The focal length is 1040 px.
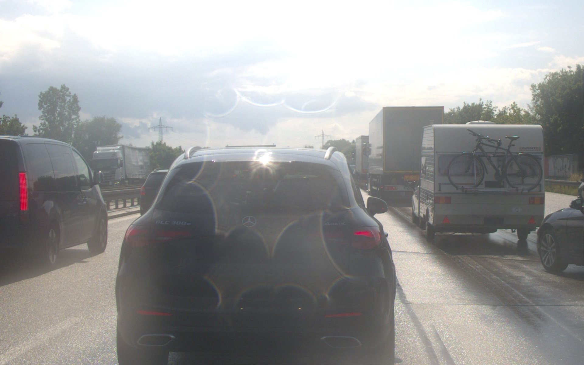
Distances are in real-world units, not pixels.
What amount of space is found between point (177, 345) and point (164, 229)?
70 centimetres

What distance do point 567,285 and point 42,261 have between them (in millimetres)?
7142

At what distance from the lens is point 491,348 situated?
8.86 m

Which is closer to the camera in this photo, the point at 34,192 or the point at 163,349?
the point at 163,349

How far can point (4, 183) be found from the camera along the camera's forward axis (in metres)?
14.4

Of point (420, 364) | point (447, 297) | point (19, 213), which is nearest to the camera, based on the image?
point (420, 364)

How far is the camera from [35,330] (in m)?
9.54

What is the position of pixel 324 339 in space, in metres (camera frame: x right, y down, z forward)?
(0.21, 0.95, 6.21)

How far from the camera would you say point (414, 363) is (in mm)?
7896

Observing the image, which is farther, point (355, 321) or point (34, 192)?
point (34, 192)

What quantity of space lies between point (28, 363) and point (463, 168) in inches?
522

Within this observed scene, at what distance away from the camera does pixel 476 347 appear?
8899 mm

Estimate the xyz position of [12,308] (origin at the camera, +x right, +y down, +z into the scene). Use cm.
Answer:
(-297, 138, 1112)

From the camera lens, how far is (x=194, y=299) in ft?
20.6

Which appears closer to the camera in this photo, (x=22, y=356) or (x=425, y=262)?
(x=22, y=356)

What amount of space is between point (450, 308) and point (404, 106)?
32.3 meters

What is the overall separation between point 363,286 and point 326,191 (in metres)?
0.62

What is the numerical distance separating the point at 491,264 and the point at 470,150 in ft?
7.26

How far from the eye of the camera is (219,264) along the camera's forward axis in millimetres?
6318

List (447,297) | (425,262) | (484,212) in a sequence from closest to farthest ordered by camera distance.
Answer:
(447,297) < (425,262) < (484,212)

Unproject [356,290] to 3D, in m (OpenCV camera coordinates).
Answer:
(0.40, 0.67, 6.31)

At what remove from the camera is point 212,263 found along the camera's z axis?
6.00 m

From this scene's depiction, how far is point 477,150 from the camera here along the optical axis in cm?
2006
